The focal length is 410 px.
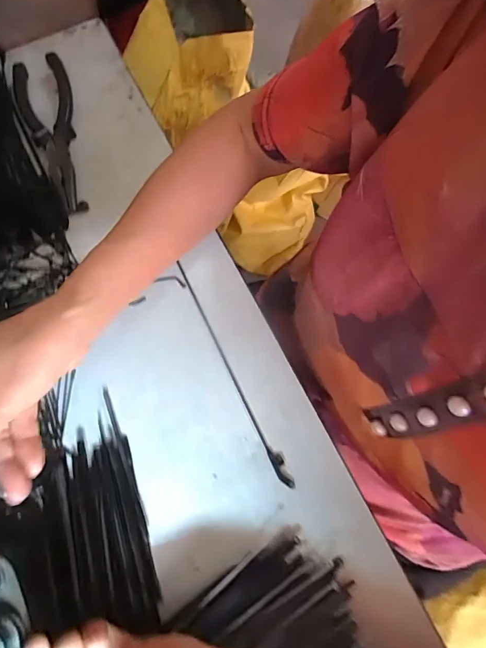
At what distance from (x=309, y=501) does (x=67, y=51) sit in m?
0.48

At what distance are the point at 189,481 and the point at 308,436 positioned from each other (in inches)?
3.64

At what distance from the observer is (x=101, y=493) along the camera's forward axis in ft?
1.01

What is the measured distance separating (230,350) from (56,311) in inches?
5.88

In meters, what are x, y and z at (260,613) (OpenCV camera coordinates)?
(0.006, 0.172, 0.296)

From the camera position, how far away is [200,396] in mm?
329

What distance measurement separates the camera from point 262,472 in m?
0.32

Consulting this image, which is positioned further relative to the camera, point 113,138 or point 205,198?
point 113,138

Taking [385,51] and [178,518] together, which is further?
[178,518]

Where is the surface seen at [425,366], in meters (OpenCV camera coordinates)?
(0.095, 0.019, 0.247)

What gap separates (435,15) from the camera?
0.18 metres

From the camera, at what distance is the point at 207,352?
33.8 cm

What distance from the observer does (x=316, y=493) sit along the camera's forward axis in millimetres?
321

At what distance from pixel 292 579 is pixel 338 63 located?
0.32 meters

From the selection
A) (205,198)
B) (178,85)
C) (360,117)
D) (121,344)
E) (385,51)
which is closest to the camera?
(385,51)

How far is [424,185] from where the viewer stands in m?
0.21

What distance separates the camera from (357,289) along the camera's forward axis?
26.0 centimetres

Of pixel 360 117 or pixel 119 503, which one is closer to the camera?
pixel 360 117

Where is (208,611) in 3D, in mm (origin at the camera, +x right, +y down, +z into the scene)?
(-26, 173, 295)

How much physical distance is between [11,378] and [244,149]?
21.6cm

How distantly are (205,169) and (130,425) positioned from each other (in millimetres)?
196

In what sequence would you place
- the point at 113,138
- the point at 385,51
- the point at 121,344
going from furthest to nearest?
1. the point at 113,138
2. the point at 121,344
3. the point at 385,51

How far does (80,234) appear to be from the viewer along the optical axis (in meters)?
0.35
